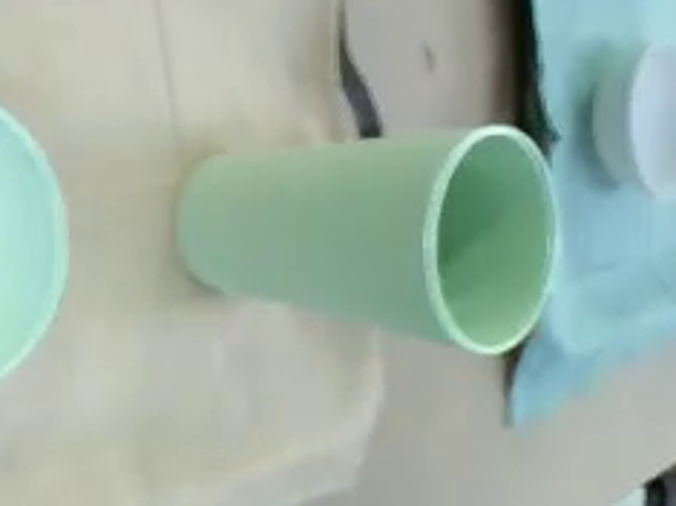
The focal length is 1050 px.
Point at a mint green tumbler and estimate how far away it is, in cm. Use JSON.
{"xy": [418, 237], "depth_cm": 36.3}
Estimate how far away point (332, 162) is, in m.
0.408
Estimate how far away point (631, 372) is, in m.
0.821
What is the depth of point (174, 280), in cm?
48.6
